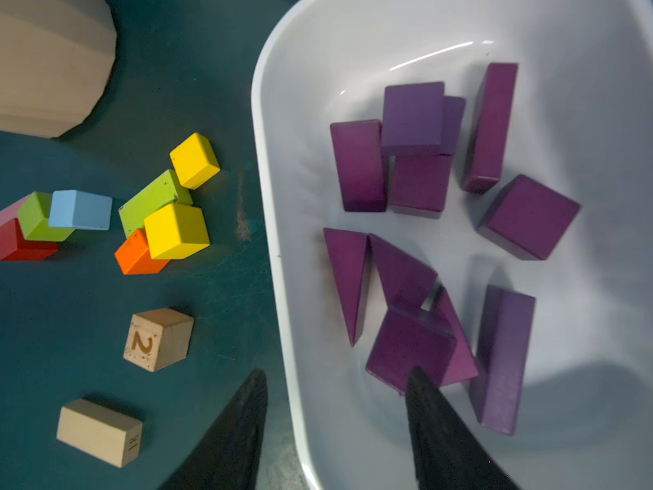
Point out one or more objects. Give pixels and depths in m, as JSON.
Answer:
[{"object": "storage bin", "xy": [625, 178], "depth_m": 0.114}]

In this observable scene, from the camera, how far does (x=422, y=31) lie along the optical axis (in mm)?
159

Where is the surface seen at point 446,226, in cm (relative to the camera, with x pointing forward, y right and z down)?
(16.6, 7.3, -1.1)

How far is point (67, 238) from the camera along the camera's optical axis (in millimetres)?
275

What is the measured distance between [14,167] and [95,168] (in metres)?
0.131

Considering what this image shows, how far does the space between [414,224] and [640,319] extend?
10.8cm

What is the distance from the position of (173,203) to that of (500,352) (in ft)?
0.719

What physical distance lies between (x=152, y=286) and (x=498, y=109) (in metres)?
0.276

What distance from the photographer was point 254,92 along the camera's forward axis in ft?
0.459

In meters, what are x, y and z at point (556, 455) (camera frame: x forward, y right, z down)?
(0.138, 0.113, 0.096)

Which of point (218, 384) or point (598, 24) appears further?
point (218, 384)

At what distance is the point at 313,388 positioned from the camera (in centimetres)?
13.3

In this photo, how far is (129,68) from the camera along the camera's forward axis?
0.870 feet

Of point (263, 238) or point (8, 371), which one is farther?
point (8, 371)

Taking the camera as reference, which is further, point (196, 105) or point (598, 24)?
point (196, 105)

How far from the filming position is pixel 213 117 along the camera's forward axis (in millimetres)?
230

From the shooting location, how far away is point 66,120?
10.52 inches

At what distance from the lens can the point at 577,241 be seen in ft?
0.477
